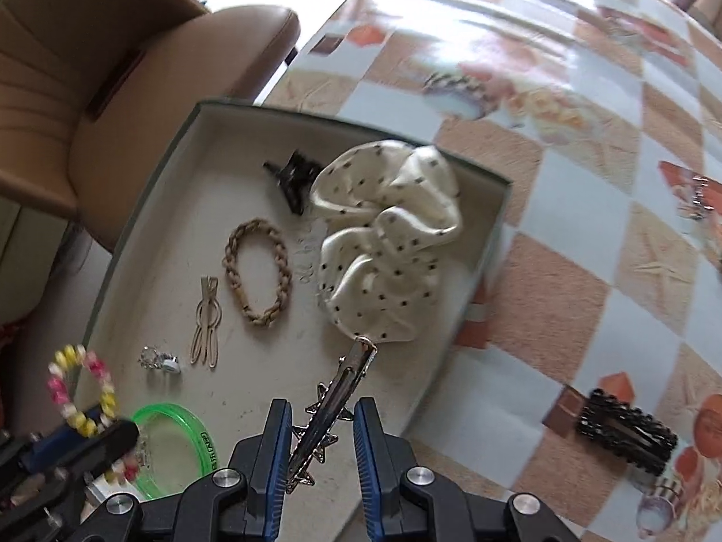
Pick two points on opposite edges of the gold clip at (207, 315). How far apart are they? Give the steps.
True size ≈ 5.6 cm
Edges: (203, 365), (211, 277)
Size in the image = sqrt((211 - 203)^2 + (365 - 277)^2) = 88 px
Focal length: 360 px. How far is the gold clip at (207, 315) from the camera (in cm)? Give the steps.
Depth = focal length * true size / size in the image = 360 * 5.6 / 88 = 22.9 cm
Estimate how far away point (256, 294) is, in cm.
20.8
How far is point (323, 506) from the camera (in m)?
0.186
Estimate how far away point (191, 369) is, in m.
0.218
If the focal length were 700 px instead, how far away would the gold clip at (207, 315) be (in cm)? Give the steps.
Depth = focal length * true size / size in the image = 700 * 5.6 / 88 = 44.5 cm
